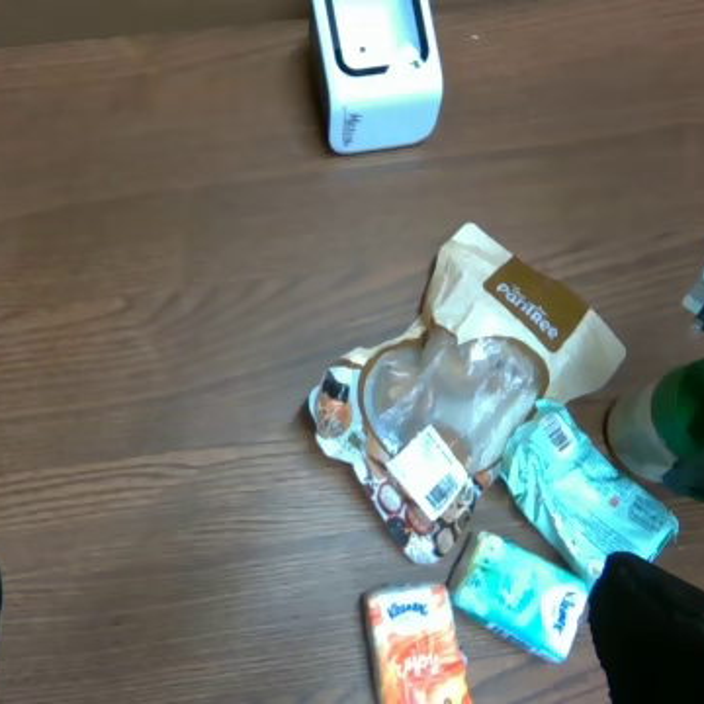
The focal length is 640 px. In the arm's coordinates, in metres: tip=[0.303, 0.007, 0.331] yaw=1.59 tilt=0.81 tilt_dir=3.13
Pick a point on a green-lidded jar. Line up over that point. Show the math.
Green-lidded jar: at (703, 403)
Where the gripper would land: (265, 586)
Gap right in the picture ≈ 0.257 m
Gap up in the picture ≈ 0.103 m
Picture right, in the arm's axes = (cos(yaw), sin(yaw)) = (cos(1.59), sin(1.59)) = (-0.019, 1.000)
Picture up, in the arm's axes = (-sin(yaw), cos(yaw)) = (-1.000, -0.019)
Move = gap right * picture right + gap up * picture up = 0.257 * (-0.019, 1.000) + 0.103 * (-1.000, -0.019) = (-0.108, 0.255) m
Goal = tip + move = (0.303, 0.007) + (-0.108, 0.255) = (0.195, 0.262) m
Distance to move = sqrt((-0.108)^2 + 0.255^2) = 0.277 m
Lined up before moving (within 0.02 m)? 0.277 >= 0.02, so no
